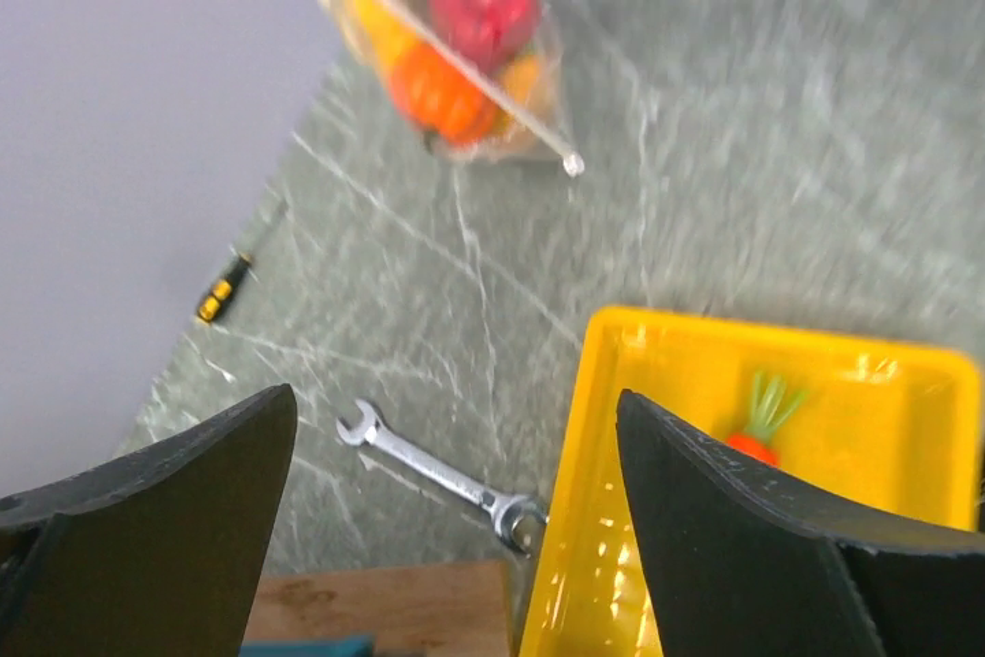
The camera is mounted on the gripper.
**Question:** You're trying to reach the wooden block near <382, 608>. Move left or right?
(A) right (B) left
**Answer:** B

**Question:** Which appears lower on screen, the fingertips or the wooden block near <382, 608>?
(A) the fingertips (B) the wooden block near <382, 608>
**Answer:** B

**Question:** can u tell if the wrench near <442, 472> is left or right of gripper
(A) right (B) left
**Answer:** B

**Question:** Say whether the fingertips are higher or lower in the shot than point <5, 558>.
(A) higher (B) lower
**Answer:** A

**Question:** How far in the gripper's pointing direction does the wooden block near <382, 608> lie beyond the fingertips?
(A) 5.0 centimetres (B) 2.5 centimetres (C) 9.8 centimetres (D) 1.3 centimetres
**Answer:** A

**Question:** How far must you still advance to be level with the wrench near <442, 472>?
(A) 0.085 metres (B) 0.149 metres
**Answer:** B

